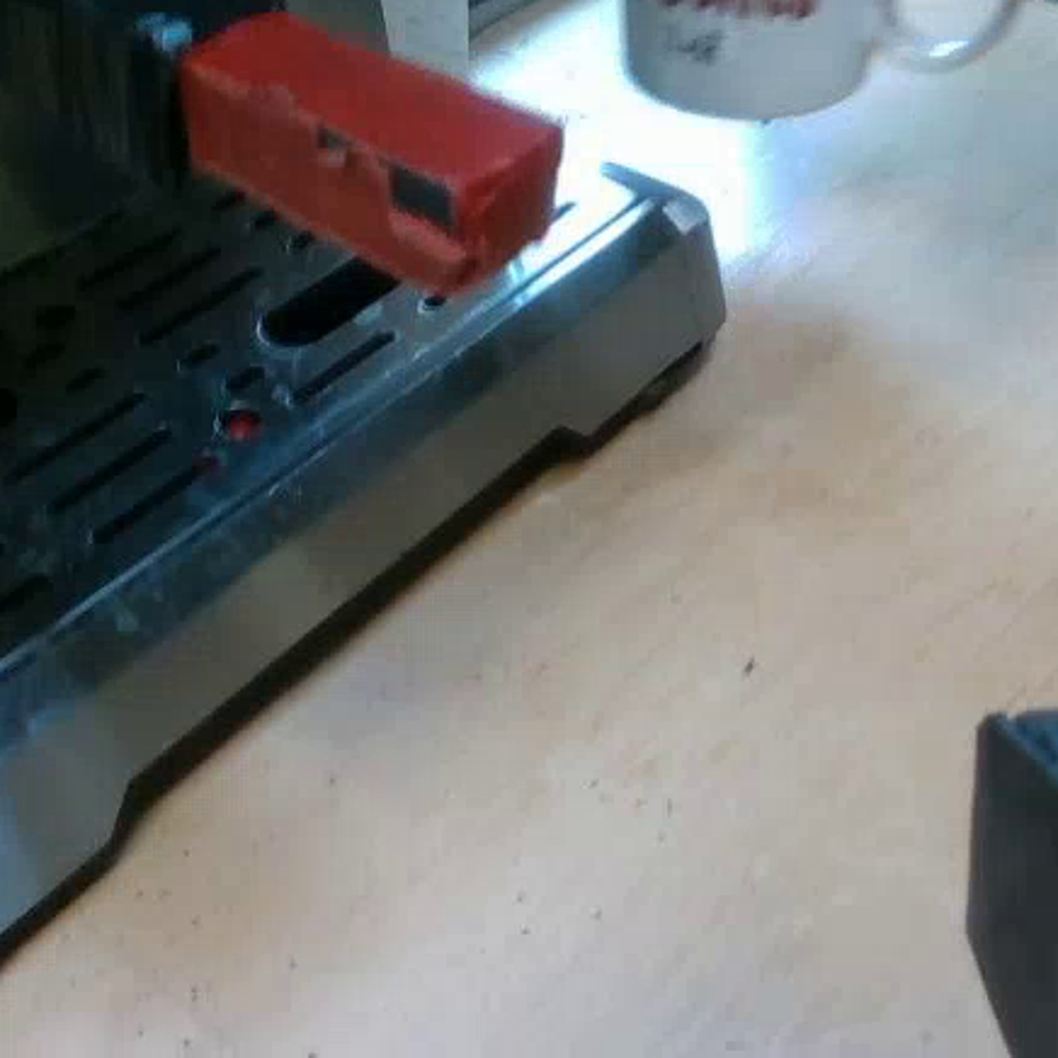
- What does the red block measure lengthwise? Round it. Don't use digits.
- Five centimetres.
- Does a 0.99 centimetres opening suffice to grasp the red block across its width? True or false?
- False.
